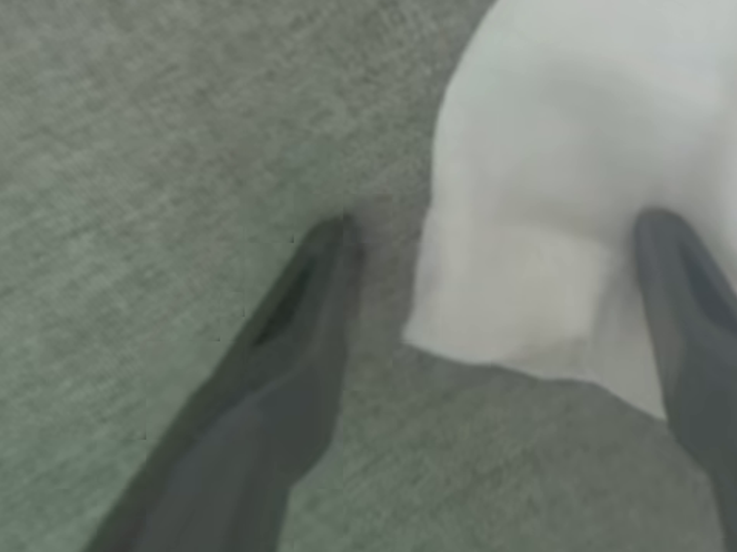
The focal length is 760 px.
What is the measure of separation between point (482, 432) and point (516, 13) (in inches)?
2.12

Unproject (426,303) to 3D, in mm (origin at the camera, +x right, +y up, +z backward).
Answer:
(7, -3, -96)

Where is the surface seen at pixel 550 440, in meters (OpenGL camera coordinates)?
(0.024, -0.022, -0.101)

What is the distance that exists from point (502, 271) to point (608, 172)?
0.018m

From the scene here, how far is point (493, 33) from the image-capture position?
0.086 meters

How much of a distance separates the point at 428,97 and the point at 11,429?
0.064 m

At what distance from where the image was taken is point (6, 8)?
0.296ft

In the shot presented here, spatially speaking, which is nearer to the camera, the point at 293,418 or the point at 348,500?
the point at 293,418

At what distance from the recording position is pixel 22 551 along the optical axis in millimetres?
107

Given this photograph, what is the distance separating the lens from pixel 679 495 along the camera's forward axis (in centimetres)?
10.3

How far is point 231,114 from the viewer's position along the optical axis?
0.091 m

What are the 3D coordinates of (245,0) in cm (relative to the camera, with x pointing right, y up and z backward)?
(-1.4, 3.2, -8.8)

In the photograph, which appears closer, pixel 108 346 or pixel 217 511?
pixel 217 511

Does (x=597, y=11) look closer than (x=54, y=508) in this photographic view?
Yes

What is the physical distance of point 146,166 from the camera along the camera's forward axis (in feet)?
0.306

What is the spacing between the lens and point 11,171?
0.310 feet

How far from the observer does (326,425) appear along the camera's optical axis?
0.290ft

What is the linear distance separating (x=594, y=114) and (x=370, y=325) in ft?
0.125

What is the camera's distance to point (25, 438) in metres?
0.103
